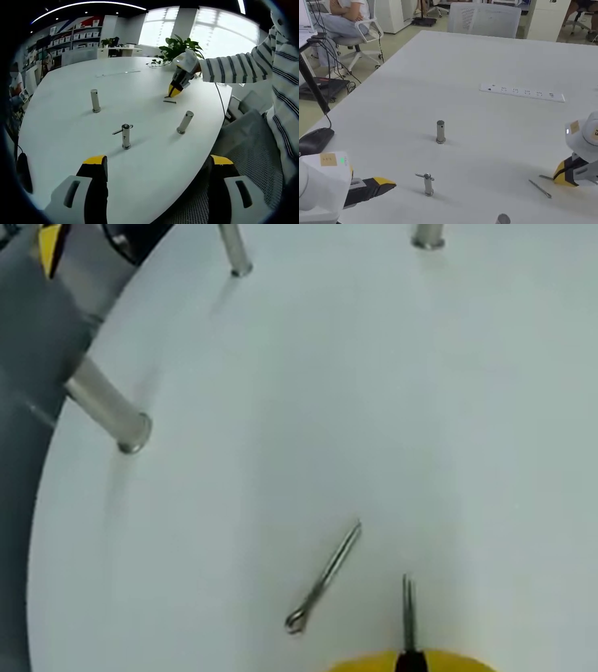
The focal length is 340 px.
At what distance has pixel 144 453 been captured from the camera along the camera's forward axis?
0.595 ft

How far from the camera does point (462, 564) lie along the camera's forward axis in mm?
115

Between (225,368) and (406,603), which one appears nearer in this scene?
(406,603)

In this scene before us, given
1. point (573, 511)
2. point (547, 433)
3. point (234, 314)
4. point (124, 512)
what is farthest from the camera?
point (234, 314)

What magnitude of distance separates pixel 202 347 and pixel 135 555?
0.427ft

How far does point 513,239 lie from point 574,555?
284mm

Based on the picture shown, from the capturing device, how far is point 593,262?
201 mm

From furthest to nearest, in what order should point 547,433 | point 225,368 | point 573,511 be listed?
point 225,368 → point 547,433 → point 573,511

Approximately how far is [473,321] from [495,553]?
13.9 cm

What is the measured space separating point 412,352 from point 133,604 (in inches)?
7.62

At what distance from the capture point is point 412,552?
0.403 ft

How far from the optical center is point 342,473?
0.478ft

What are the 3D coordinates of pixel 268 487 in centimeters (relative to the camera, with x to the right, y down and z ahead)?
(-1.4, 1.7, 15.1)

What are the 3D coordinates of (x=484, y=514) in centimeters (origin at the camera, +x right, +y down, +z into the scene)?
(7.5, 2.7, 12.2)

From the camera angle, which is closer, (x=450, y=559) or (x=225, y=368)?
(x=450, y=559)

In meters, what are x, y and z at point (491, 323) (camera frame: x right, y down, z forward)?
(0.109, -0.081, 0.173)

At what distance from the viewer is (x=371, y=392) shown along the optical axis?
16.3 cm

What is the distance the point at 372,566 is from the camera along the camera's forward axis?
4.88 inches

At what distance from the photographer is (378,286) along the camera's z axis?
0.677 ft

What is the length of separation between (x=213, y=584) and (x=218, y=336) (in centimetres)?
15.2

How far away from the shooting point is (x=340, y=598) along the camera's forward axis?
12.1 cm

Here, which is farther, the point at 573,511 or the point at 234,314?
the point at 234,314

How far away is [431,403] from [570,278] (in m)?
0.199
